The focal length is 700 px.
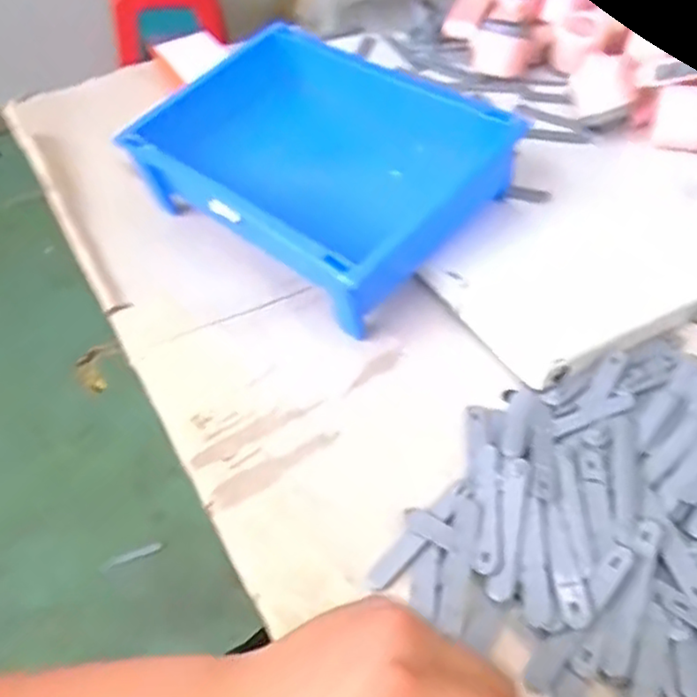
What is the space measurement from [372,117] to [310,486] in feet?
1.19

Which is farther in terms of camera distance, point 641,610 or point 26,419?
point 26,419

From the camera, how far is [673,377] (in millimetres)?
502

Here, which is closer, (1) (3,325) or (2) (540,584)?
(2) (540,584)

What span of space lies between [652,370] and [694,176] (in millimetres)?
239

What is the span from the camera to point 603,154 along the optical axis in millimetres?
662

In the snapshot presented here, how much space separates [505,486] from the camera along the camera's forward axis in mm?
448

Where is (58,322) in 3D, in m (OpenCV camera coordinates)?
(-0.638, -0.057, 1.538)

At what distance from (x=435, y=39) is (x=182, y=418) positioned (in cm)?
57.4

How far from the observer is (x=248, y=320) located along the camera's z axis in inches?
23.06

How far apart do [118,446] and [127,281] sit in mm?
829

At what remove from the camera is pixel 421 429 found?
0.50 meters

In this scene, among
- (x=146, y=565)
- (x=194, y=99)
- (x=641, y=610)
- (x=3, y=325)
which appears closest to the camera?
(x=641, y=610)

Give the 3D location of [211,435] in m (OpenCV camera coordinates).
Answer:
(-0.098, 0.062, 0.499)

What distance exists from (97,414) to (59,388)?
12.4cm

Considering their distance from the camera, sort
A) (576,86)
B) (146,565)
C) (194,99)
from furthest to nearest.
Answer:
(146,565), (576,86), (194,99)

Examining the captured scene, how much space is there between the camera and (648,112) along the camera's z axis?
27.15 inches

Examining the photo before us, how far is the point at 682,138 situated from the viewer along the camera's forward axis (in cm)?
68.1

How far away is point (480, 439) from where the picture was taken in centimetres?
48.3

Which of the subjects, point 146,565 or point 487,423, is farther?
point 146,565

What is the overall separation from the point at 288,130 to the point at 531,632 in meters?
0.47

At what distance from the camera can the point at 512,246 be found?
0.59 meters

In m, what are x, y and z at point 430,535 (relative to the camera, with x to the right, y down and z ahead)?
(0.050, 0.116, 0.432)
